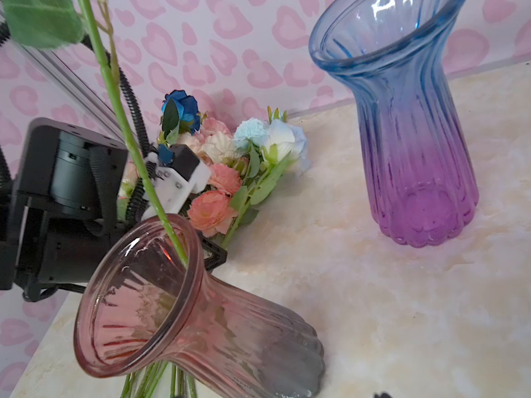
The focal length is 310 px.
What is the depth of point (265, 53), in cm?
53.4
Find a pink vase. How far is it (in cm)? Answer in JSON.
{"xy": [254, 330], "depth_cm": 24.0}
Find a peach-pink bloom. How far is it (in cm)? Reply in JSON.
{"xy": [226, 178], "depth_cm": 47.5}
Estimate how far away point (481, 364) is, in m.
0.260
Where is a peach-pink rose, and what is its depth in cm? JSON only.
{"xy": [211, 216], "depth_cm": 44.6}
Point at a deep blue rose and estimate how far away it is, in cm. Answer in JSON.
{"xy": [187, 104], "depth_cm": 52.8}
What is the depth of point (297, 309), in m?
0.372
